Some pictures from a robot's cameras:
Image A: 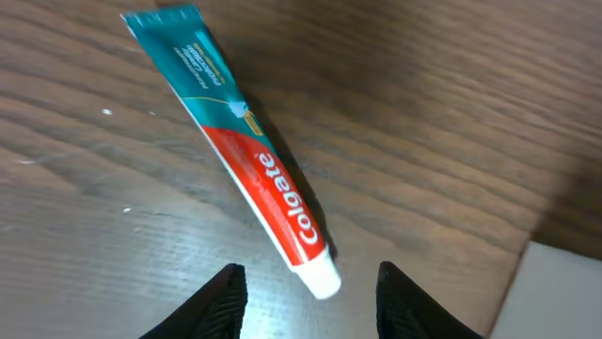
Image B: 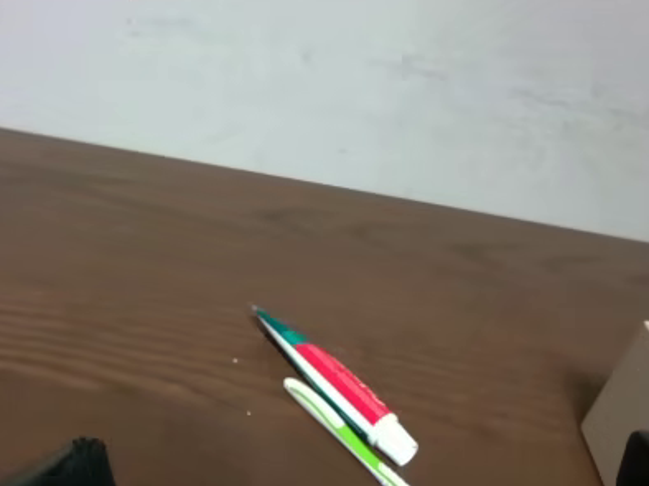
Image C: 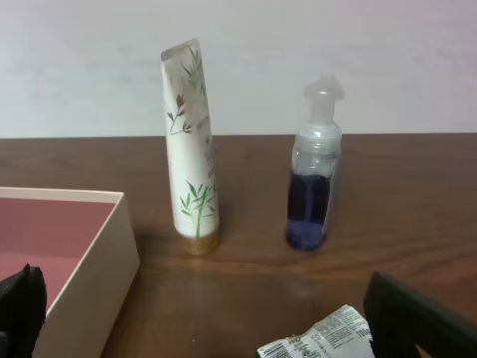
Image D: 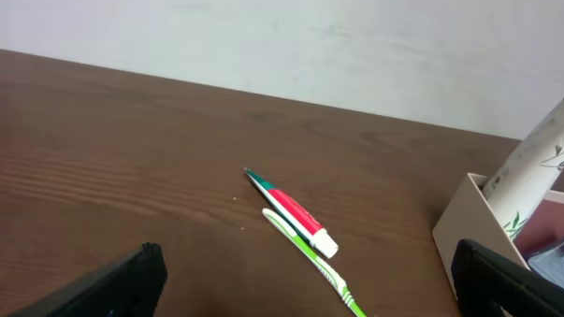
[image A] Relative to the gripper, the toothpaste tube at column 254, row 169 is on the left.
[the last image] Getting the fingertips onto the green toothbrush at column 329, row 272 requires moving 3 centimetres right, 15 centimetres down and 13 centimetres forward.
